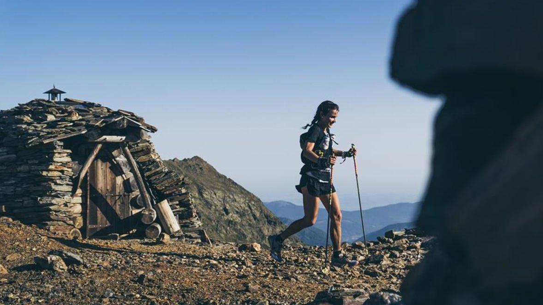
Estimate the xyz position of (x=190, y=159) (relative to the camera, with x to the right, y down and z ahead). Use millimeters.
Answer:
(-6459, 576, 45851)

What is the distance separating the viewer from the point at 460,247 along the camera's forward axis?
8.53ft

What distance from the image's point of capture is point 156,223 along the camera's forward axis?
17063 millimetres

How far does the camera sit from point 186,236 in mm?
17191

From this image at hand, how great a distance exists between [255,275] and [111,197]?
28.3 ft

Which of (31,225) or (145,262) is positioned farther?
(31,225)

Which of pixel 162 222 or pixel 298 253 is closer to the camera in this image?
pixel 298 253

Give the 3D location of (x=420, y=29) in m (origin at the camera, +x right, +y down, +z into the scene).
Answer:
(0.75, -0.62, 2.89)

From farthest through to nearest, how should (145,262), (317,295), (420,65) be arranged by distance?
1. (145,262)
2. (317,295)
3. (420,65)

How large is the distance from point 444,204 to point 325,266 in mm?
8042

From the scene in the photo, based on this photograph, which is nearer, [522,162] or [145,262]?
[522,162]

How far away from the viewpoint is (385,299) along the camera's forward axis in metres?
5.89

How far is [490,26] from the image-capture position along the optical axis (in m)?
2.47

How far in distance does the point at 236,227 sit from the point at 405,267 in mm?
31098

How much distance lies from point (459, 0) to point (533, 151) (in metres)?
0.83

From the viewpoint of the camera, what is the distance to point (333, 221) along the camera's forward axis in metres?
9.96

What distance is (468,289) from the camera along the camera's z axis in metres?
2.56

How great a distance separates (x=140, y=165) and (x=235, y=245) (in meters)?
4.76

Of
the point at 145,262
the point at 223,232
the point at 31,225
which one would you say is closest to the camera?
the point at 145,262

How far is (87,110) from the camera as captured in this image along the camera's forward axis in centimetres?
1867

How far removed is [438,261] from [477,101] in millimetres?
862

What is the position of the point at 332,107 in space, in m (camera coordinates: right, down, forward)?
(1.05, -0.78, 9.89)

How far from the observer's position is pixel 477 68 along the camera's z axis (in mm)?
2551
